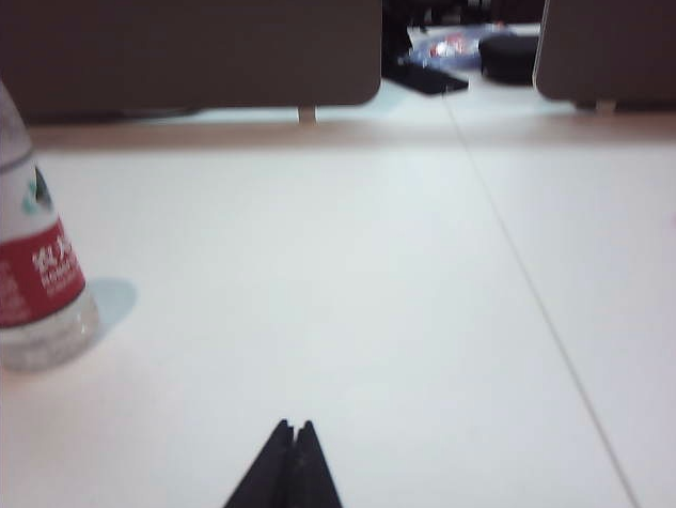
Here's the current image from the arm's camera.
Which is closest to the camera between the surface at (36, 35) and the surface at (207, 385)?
I'd say the surface at (207, 385).
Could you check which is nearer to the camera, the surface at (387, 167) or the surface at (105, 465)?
The surface at (105, 465) is nearer the lens.
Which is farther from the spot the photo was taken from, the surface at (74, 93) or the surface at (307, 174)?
The surface at (74, 93) is deeper.
